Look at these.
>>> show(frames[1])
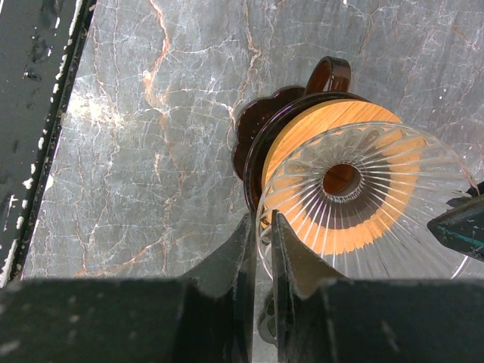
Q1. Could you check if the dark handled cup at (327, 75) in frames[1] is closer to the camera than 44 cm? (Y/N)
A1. Y

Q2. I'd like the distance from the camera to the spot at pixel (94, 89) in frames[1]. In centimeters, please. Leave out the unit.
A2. 23.9

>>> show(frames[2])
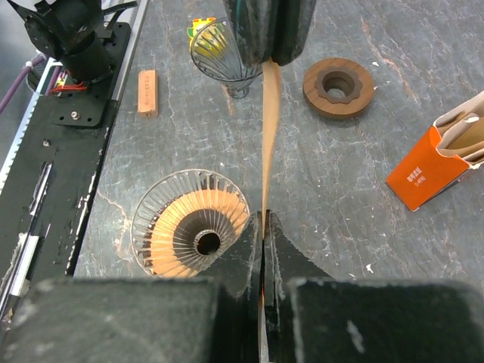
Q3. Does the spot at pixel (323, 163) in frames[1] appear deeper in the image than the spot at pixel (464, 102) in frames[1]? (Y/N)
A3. N

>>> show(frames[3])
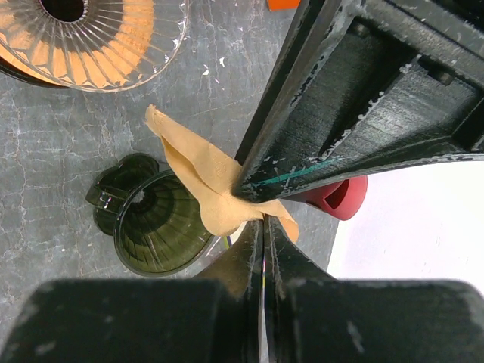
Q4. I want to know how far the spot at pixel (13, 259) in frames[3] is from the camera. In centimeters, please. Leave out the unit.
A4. 30.8

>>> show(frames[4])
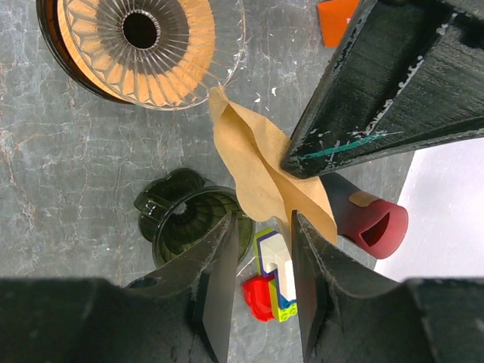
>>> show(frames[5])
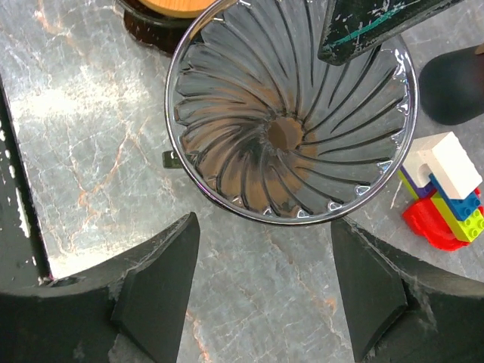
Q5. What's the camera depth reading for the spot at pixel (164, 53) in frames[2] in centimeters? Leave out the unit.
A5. 52.8

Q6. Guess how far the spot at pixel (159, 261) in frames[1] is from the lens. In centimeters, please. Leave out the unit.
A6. 30.0

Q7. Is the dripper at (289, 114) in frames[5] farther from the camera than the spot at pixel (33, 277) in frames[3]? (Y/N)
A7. N

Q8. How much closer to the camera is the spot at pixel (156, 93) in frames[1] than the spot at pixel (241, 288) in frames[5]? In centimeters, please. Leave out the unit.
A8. 10.2

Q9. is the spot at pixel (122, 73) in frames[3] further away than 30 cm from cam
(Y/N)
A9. N

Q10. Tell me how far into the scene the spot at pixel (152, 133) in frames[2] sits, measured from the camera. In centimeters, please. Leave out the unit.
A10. 47.1

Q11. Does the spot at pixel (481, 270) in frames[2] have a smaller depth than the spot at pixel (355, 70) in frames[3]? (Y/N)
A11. N

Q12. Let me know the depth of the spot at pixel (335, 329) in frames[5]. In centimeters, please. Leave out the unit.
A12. 36.8

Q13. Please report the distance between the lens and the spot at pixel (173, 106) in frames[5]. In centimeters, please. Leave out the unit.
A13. 14.6

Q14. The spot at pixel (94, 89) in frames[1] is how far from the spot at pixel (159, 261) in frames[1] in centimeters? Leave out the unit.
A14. 15.3

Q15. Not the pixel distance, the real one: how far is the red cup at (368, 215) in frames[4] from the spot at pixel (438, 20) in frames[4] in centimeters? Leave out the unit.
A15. 31.9

